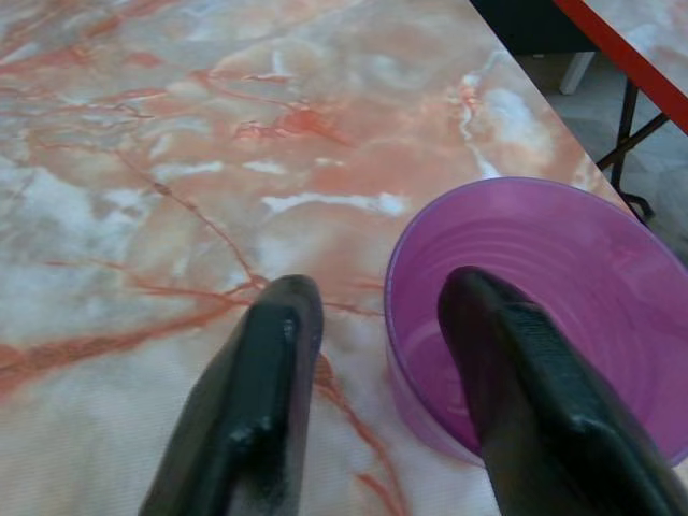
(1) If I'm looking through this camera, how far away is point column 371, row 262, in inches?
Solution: 8.1
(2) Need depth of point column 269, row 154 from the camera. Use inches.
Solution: 9.7
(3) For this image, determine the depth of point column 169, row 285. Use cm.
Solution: 19.5
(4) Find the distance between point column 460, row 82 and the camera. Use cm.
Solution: 29.6
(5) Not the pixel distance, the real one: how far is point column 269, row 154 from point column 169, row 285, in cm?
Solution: 9.5
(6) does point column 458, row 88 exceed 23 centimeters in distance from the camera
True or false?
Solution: true
